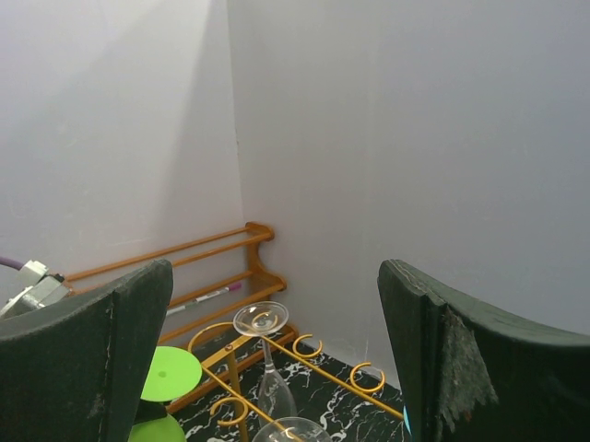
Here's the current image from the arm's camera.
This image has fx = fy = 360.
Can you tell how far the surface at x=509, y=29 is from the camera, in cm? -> Close to 54.4 cm.
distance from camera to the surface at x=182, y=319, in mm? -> I'd say 850 mm.
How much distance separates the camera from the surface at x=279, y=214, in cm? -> That's 94.0 cm.
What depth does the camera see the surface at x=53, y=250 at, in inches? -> Estimated at 27.0 in.
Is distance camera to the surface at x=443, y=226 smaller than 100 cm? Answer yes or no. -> yes
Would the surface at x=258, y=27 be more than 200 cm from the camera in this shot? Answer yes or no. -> no
